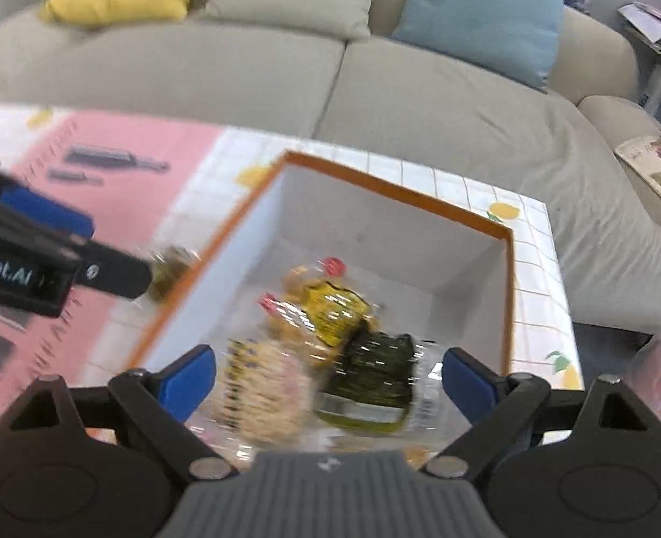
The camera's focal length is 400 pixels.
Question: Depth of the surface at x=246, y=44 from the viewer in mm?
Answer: ~769 mm

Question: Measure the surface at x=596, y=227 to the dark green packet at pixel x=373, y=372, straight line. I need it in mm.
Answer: ~578 mm

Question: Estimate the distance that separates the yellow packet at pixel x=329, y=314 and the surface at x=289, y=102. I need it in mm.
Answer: ~459 mm

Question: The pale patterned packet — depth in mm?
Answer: ~287 mm

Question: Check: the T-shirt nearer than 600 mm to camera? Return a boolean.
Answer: T-shirt not visible

